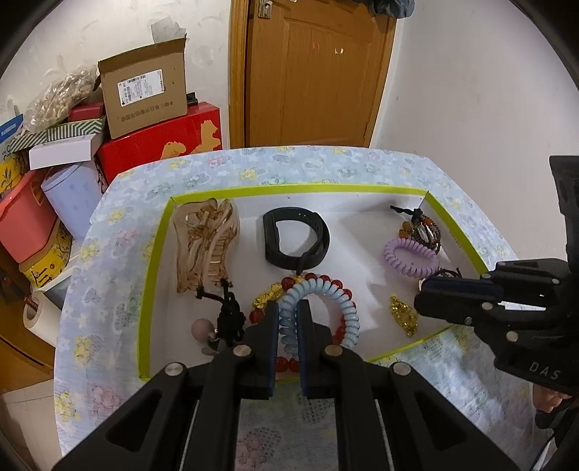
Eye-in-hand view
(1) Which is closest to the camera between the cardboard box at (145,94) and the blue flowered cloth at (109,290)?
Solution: The blue flowered cloth.
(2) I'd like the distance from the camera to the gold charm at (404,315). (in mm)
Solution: Roughly 146 millimetres.
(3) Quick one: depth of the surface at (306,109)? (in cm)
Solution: Roughly 87 centimetres.
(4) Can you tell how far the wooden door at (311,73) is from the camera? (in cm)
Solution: Roughly 73 centimetres.
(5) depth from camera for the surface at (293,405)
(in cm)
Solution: Roughly 11 centimetres.
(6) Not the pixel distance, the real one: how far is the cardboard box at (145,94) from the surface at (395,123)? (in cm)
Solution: Roughly 132 centimetres.
